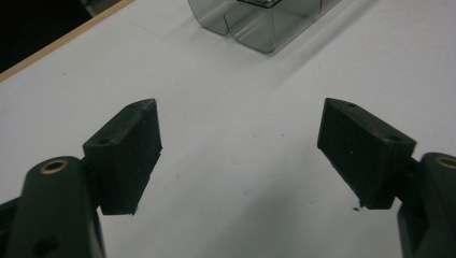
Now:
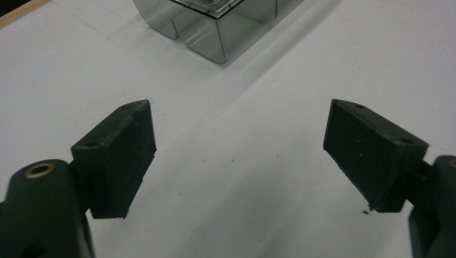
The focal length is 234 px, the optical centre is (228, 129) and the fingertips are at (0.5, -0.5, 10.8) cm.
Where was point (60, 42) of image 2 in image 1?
[122, 45]
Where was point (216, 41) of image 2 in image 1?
[267, 31]
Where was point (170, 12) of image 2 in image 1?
[224, 8]
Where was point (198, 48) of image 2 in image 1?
[246, 41]
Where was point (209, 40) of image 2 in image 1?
[259, 30]
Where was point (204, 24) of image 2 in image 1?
[257, 15]
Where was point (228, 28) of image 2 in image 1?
[278, 18]
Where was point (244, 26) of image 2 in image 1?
[289, 19]
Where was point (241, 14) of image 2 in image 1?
[286, 9]
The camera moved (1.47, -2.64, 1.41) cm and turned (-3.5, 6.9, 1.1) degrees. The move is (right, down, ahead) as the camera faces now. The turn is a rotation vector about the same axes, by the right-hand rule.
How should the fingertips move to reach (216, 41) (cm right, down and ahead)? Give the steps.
Match in image 1: (267, 31)
Lens distortion: small
Corrected for the turn = (267, 31) rotated by (3.5, -6.9, -1.1) degrees = (237, 15)
Shift in y = 15 − 41 = -26 px
Pixels from centre = 15 − 129 = -114 px
Depth = (focal length × move down − pixels from centre × move ahead) / shift = (234 × (-2.64) − (-114) × 1.41) / (-26) = (-617.76 − (-160.74)) / (-26) = -457.02 / (-26) = 17.6 cm
Right of the camera = (x − centre x) × depth / focal length = (216 − 228) × 17.6 / 234 = -0.9 cm
Down from the camera = (y − centre y) × depth / focal length = (41 − 129) × 17.6 / 234 = -6.6 cm
From the fingertips = (right, down, depth) − fingertips = (-0.9, -6.6, 17.6) − (0.5, -0.5, 10.8) = (-1.4, -6.1, 6.8) cm
If I closed now, would that point be between the fingertips? no
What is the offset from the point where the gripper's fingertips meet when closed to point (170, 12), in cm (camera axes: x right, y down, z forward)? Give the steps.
Match in image 1: (224, 8)
Lens distortion: small
Corrected for the turn = (224, 8) rotated by (3.5, -6.9, -1.1) degrees = (192, -12)
Shift in y = -12 − 12 = -24 px
Pixels from centre = -12 − 129 = -141 px
Depth = (focal length × move down − pixels from centre × move ahead) / shift = (234 × (-2.64) − (-141) × 1.41) / (-24) = (-617.76 − (-198.81)) / (-24) = -418.95 / (-24) = 17.5 cm
Right of the camera = (x − centre x) × depth / focal length = (170 − 228) × 17.5 / 234 = -4.3 cm
Down from the camera = (y − centre y) × depth / focal length = (12 − 129) × 17.5 / 234 = -8.8 cm
From the fingertips = (right, down, depth) − fingertips = (-4.3, -8.8, 17.5) − (0.5, -0.5, 10.8) = (-4.8, -8.3, 6.7) cm
If I closed now, would that point be between the fingertips? no
